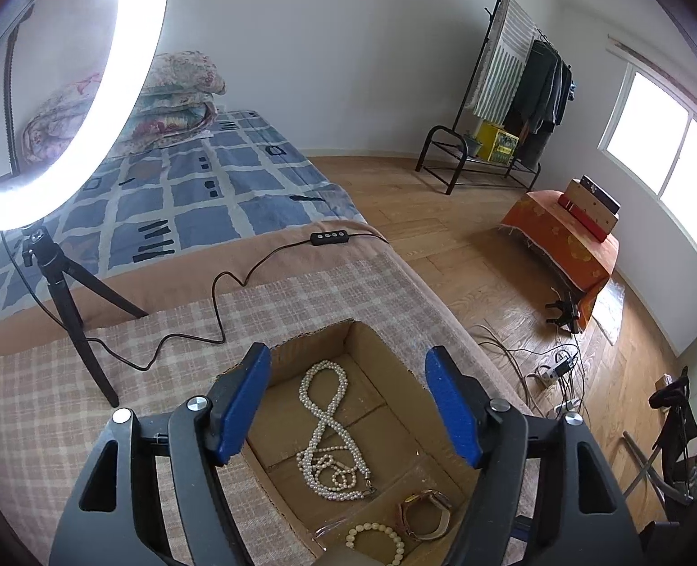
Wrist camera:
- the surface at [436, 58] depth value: 135.2 centimetres
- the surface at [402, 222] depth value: 124.6 centimetres
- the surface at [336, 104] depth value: 137.1 centimetres
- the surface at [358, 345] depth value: 30.9 centimetres
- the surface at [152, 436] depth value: 5.7 centimetres
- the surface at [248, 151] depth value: 75.2 centimetres
